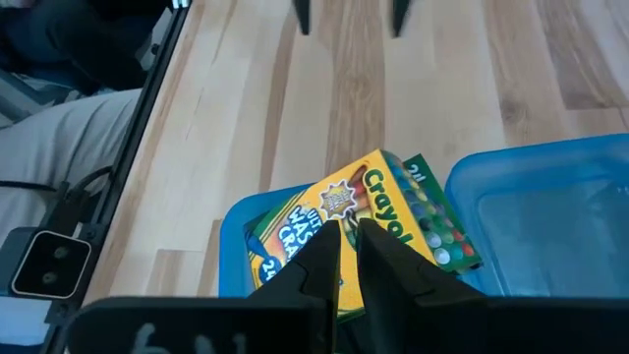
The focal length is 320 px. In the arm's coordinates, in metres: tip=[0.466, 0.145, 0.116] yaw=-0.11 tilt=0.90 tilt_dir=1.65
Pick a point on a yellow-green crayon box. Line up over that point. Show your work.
Yellow-green crayon box: pixel (357, 195)
Going straight down, the gripper lands at: (377, 292)
Error right in the image ≈ -0.002 m
Error up in the image ≈ 0.038 m
Image right, in the arm's axes = (cos(yaw), sin(yaw)) = (cos(-0.11), sin(-0.11)) = (0.994, -0.110)
Image up, in the arm's axes = (-sin(yaw), cos(yaw)) = (0.110, 0.994)
Move = error right * image right + error up * image up = -0.002 * (0.994, -0.110) + 0.038 * (0.110, 0.994) = (0.002, 0.038) m
New position = tip + move = (0.466, 0.145) + (0.002, 0.038) = (0.468, 0.183) m
Distance to move = sqrt(0.002^2 + 0.038^2) = 0.038 m
Lined up to begin with (within 0.02 m)? 0.038 >= 0.02, so no
